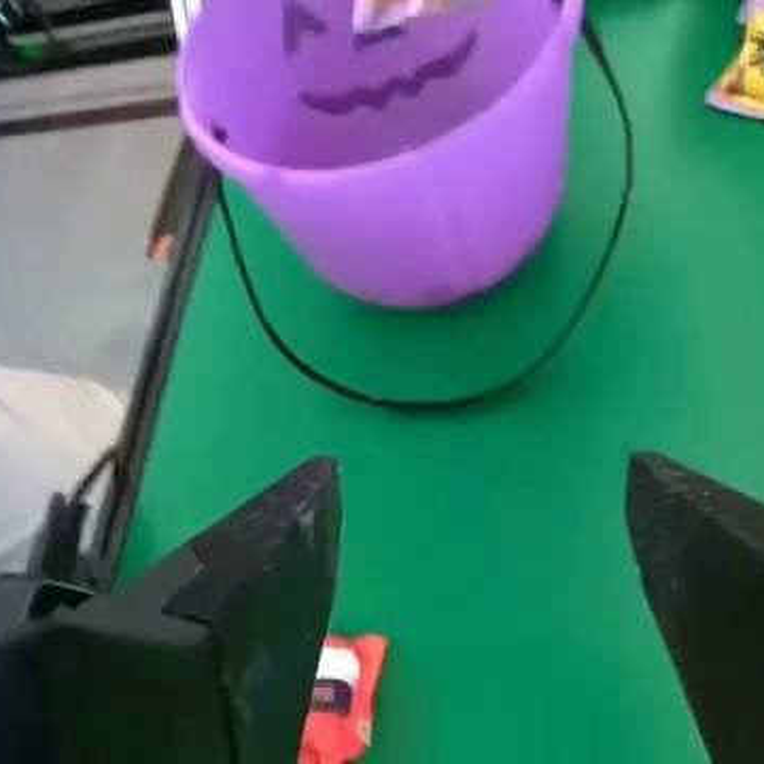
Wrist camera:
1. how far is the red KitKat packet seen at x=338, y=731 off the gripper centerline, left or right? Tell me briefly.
Just about 4.0 centimeters left.
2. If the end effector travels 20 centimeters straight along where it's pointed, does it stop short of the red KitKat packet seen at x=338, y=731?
no
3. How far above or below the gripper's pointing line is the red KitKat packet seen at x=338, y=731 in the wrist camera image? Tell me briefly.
16.8 centimeters down in the tool frame.
